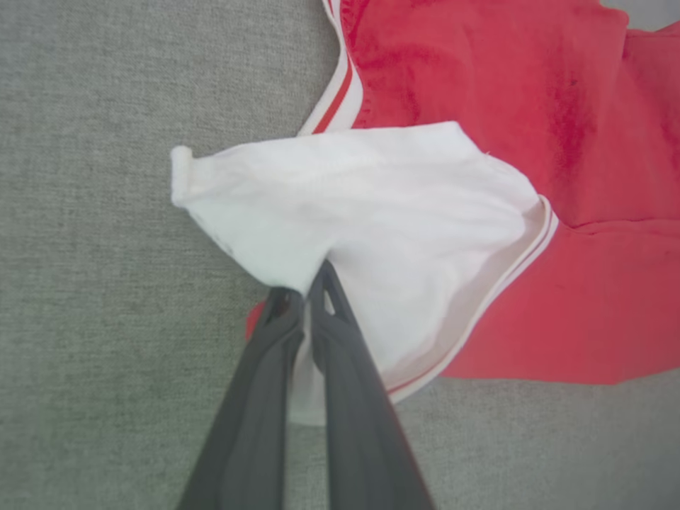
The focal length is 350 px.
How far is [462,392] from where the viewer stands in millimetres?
165

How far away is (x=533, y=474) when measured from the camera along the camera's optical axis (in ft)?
0.591

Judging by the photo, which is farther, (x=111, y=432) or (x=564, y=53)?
(x=564, y=53)

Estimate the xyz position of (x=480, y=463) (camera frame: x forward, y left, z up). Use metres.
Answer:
(0.169, -0.067, -0.099)

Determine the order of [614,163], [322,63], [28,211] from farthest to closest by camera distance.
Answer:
1. [614,163]
2. [322,63]
3. [28,211]

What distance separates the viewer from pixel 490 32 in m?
0.195

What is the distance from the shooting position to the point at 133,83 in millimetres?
129

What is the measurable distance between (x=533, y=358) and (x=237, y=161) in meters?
0.170

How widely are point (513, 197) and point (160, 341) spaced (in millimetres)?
161

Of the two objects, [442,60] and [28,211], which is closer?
[28,211]

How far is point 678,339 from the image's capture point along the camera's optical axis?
225 mm

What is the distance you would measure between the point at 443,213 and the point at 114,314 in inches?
5.22

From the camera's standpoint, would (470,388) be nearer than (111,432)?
No

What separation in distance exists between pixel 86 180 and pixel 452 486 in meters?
0.201

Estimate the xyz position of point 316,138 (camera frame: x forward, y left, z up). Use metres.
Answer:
(0.137, 0.009, 0.047)

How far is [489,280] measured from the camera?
0.156m

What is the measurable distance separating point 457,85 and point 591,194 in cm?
10.6

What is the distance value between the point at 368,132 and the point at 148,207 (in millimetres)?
91

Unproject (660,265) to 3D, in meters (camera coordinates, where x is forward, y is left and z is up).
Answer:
(0.222, -0.203, -0.007)

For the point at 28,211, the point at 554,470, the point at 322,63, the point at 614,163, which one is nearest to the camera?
the point at 28,211

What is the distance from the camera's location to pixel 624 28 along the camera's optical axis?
220 mm

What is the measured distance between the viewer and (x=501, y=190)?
162 mm

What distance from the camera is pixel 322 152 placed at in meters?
0.136
